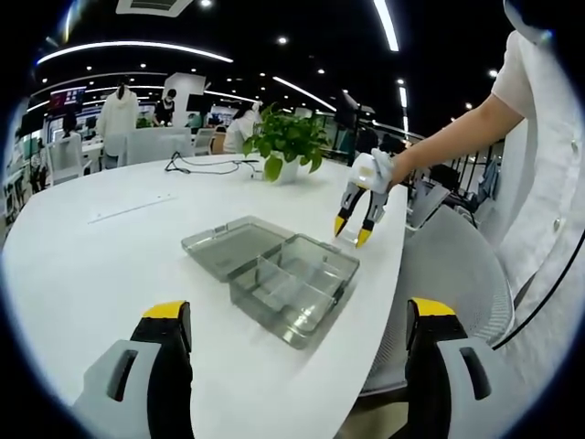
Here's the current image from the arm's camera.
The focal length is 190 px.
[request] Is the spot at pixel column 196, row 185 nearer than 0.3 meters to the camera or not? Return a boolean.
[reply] False
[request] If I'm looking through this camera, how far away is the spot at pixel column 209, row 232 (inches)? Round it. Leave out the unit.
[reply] 12
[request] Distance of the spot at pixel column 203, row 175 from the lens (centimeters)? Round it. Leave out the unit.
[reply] 70
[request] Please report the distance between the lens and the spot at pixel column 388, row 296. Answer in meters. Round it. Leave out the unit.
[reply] 0.28
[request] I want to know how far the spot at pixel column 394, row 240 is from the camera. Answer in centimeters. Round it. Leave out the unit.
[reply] 48
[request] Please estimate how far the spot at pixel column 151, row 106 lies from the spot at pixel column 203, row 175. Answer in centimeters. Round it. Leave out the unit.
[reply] 537
